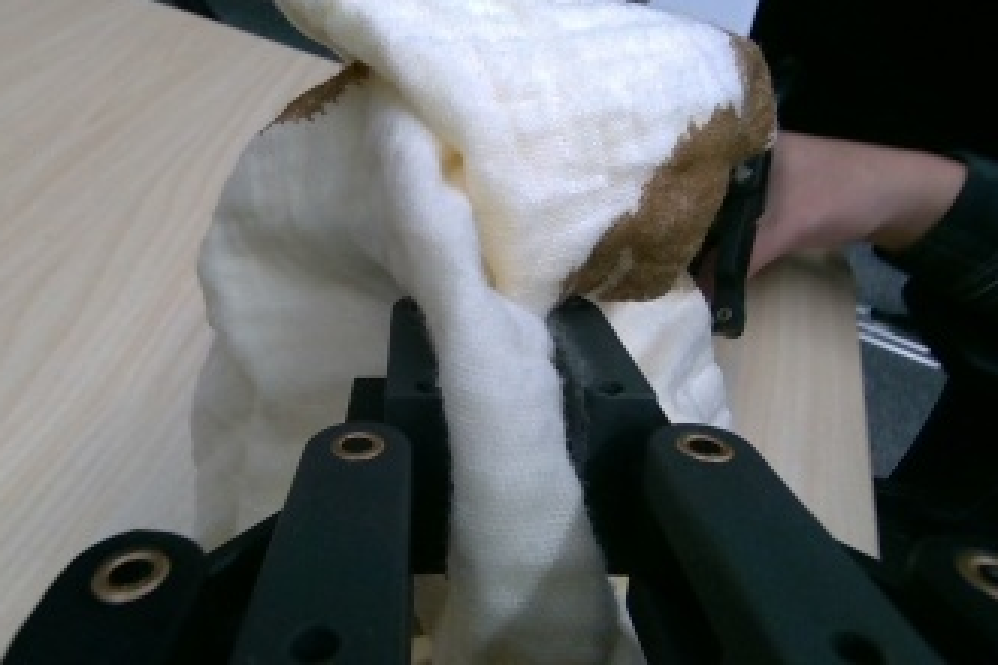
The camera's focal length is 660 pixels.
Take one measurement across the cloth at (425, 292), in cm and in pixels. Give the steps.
Real span ~ 9.6 cm
Opposite edges: (200, 257), (708, 338)
Span in pixels = sqrt((708 - 200)**2 + (338 - 257)**2) = 514 px
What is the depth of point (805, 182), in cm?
30.1
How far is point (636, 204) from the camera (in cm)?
8.9
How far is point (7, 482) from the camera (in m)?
0.234
